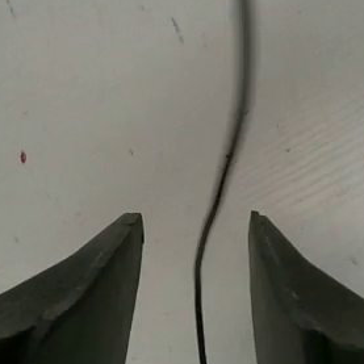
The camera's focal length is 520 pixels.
Prompt: Does point (87, 327) fall at a range of less than 60 millimeters from the camera?
Response: No

Prompt: Is point (126, 292) out past 90 millimeters from the camera?
Response: Yes

Prompt: Next, the distance between point (126, 292) and point (217, 343). Give it in mm. Reply in plain English.
Response: That's roughly 131 millimeters.

Prompt: What depth does the camera see point (242, 96) at, in mm? Reply in plain English.
Response: Looks like 244 millimeters.

Prompt: Kindly provide the distance between point (343, 197) and point (354, 46). Give it in mm. Reply in plain English.
Response: The distance is about 68 millimeters.

Prompt: So how far away from us is point (217, 343) in this picture, in mm? Reply in plain English.
Response: Its depth is about 244 millimeters.

